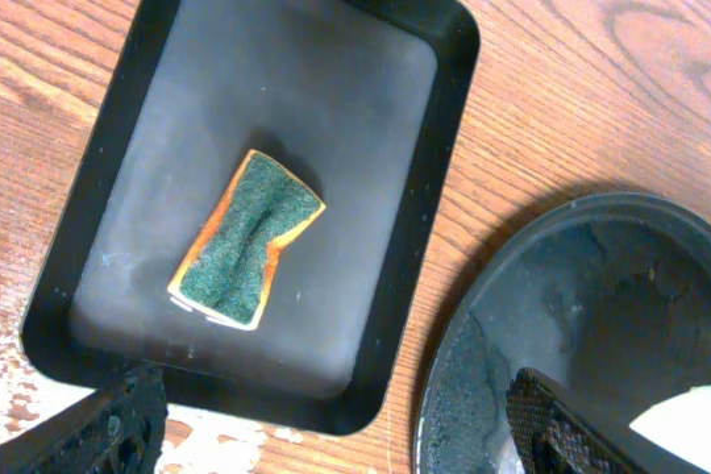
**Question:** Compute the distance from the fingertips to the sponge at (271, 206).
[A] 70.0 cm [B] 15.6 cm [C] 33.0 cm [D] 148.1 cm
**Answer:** [B]

